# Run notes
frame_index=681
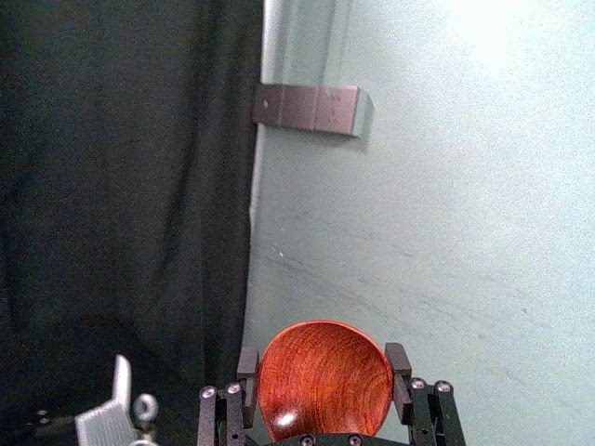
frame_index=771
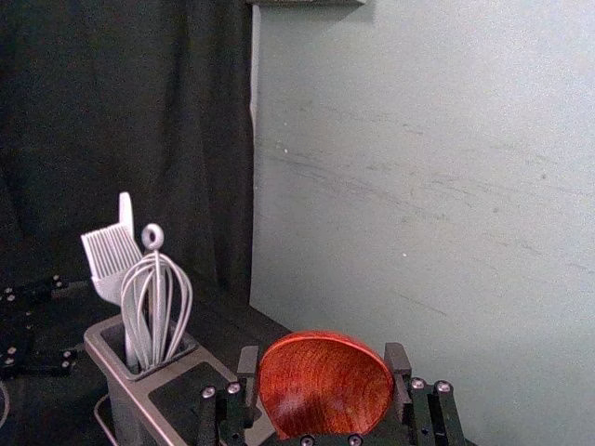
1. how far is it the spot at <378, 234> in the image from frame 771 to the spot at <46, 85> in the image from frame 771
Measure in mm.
675
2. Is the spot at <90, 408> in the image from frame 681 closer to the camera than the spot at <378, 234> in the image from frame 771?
Yes.
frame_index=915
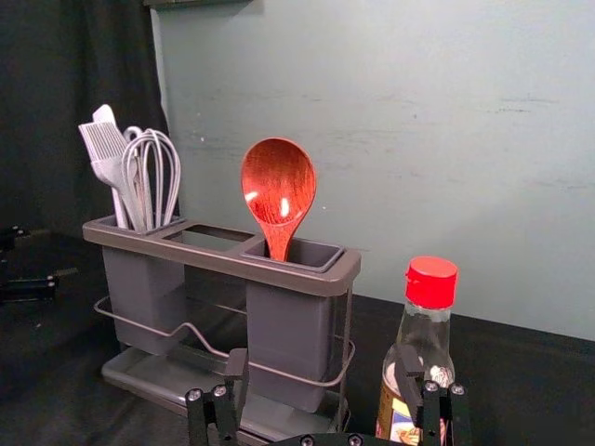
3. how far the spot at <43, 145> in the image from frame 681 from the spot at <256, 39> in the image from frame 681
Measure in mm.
470
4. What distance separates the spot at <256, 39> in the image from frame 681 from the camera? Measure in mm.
790
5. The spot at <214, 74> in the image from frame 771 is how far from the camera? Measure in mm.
788
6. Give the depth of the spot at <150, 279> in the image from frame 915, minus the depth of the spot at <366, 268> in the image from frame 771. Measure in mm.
-486
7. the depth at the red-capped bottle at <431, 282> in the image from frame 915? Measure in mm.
218
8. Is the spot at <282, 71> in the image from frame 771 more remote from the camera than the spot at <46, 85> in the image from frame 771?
Yes.
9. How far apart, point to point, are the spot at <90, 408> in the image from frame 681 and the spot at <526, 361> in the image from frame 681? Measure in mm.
697
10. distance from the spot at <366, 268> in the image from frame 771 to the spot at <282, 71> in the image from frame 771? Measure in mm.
466
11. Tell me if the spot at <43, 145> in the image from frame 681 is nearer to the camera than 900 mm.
Yes.
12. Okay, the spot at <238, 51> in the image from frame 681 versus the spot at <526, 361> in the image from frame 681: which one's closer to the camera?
spot at <526, 361> in the image from frame 681
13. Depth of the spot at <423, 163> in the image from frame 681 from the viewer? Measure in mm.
649
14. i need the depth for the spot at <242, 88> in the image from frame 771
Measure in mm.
814
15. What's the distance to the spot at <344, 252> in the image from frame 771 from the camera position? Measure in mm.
816
